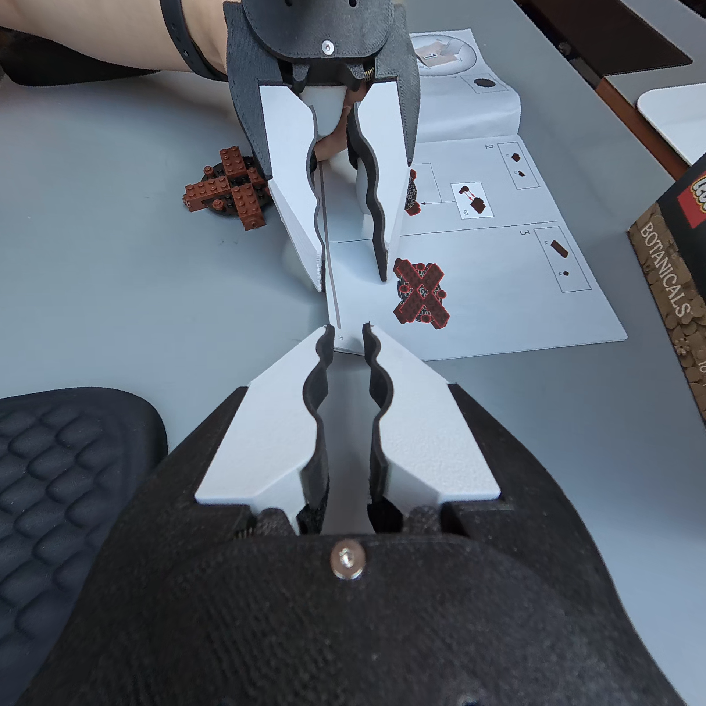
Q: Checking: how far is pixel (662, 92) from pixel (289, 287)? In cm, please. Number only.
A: 37.9
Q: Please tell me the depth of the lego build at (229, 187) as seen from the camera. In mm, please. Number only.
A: 223
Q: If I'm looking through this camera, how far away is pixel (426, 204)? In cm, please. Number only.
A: 22.4
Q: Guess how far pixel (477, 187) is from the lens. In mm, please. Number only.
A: 230
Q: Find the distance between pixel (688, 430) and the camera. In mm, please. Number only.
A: 154
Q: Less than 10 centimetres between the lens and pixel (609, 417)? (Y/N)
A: N
